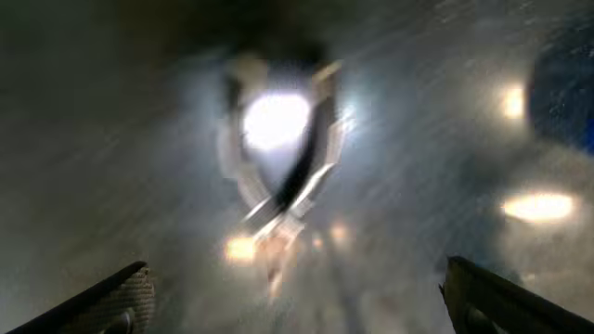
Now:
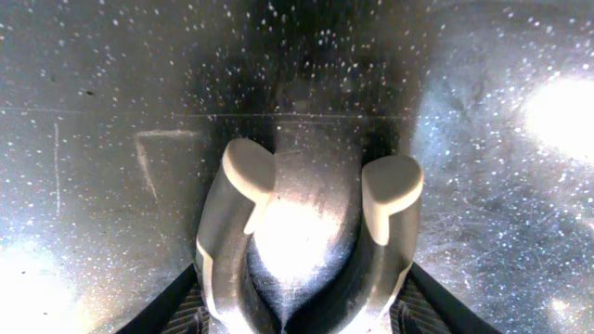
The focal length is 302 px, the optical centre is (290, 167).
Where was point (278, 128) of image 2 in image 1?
[281, 15]
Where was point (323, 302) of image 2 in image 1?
[314, 147]
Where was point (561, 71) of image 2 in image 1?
out of view
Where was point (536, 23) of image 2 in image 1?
out of view
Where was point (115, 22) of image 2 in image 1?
out of view
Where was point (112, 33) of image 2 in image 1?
out of view
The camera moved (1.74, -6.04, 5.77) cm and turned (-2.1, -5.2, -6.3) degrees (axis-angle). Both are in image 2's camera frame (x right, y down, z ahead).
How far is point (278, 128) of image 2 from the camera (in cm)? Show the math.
Match in image 1: (281, 15)
Lens distortion: small
With the camera's turn undone = (281, 15) rotated by (2.1, 5.2, 6.3) degrees = (326, 2)
Parallax in y = 2 − 128 = -126 px
Pixels from centre = 2 − 167 = -165 px
Depth = (focal length × move down − pixels from centre × move ahead) ÷ parallax = (302 × (-6.04) − (-165) × 5.77) ÷ (-126) = (-1824.08 − (-952.05)) ÷ (-126) = -872.03 ÷ (-126) = 6.9 cm
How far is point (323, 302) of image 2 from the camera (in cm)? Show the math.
Match in image 1: (314, 147)
Lens distortion: small
With the camera's turn undone = (314, 147) rotated by (2.1, 5.2, 6.3) degrees = (345, 140)
Parallax in y = 140 − 302 = -162 px
Pixels from centre = 140 − 167 = -27 px
Depth = (focal length × move down − pixels from centre × move ahead) ÷ parallax = (302 × (-6.04) − (-27) × 5.77) ÷ (-162) = (-1824.08 − (-155.79)) ÷ (-162) = -1668.29 ÷ (-162) = 10.3 cm
